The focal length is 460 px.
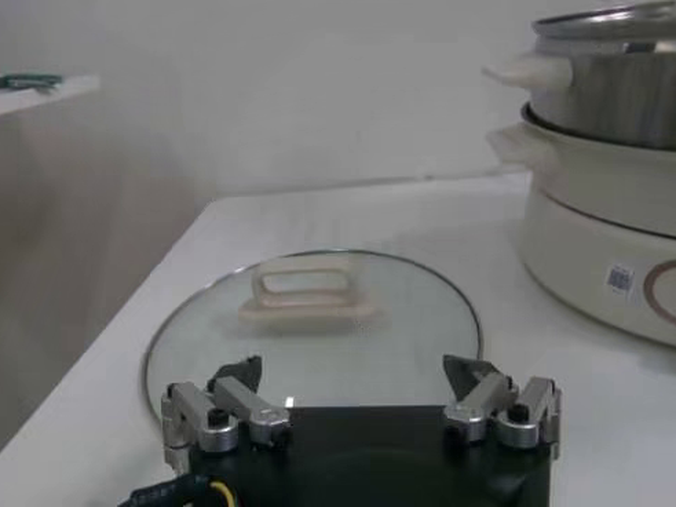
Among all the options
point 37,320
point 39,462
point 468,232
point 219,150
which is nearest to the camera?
point 39,462

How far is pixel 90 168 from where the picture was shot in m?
0.75

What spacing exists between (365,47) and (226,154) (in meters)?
0.27

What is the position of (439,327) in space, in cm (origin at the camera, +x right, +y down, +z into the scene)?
(8.6, 6.2, 38.6)

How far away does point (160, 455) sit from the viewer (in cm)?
29.4

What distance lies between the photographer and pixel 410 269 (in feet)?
1.55

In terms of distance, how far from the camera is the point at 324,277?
0.39 metres

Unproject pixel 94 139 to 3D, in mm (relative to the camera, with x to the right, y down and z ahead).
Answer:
(-397, -185, 729)

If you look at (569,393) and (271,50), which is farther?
(271,50)

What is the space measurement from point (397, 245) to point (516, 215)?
0.16m

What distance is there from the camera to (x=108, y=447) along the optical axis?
30.4 centimetres

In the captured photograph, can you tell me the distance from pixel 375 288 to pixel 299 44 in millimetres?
398

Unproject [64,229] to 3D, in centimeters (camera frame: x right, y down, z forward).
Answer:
(-49.6, -4.3, 80.5)

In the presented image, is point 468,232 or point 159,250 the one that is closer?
point 468,232

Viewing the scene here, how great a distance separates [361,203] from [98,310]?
58.3 centimetres

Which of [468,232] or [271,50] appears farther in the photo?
[271,50]

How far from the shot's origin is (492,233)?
53.7cm

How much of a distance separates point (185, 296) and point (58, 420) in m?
0.17

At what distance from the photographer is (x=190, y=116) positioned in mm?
704

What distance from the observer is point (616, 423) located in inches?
11.12

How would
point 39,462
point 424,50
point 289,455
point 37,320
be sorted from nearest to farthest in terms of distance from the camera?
point 289,455
point 39,462
point 424,50
point 37,320

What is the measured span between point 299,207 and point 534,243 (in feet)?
1.18

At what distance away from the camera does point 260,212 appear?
68.1 centimetres
